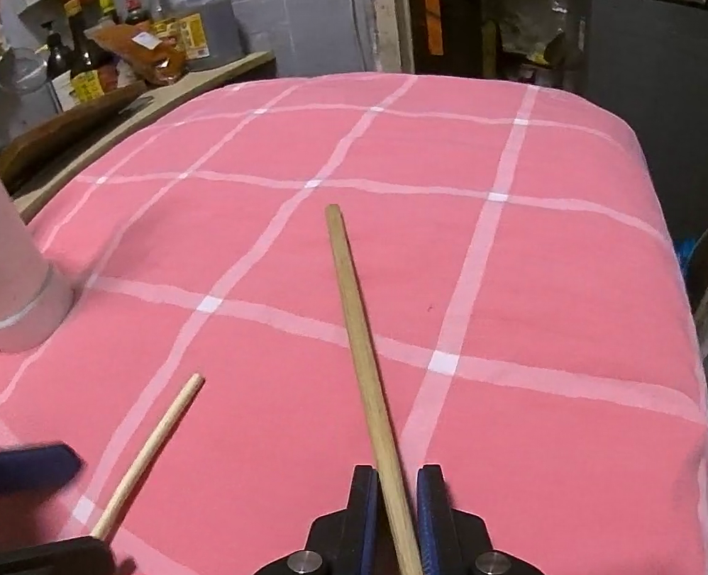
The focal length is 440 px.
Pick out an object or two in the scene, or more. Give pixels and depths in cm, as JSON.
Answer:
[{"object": "longer chopstick", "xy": [357, 332], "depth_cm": 15.8}]

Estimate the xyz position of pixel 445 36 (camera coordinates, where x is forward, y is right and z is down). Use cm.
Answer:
(120.4, 26.3, -81.2)

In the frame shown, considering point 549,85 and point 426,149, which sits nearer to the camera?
point 426,149

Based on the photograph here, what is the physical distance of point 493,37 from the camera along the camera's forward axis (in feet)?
4.76

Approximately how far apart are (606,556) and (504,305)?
101mm

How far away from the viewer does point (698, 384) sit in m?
0.12

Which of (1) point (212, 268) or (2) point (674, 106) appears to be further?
(2) point (674, 106)

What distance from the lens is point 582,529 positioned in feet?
0.31

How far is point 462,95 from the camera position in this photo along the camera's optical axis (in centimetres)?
32.6

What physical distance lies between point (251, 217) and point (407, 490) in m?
0.17

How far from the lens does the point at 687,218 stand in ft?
3.04

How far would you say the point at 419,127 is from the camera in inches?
11.24

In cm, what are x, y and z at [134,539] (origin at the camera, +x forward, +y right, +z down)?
(11.3, -7.5, 7.9)

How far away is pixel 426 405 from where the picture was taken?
138 millimetres

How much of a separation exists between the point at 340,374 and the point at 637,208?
0.18 m

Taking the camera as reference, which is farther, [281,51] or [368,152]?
[281,51]

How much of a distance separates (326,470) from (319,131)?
24.7 centimetres

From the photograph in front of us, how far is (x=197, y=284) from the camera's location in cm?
20.5
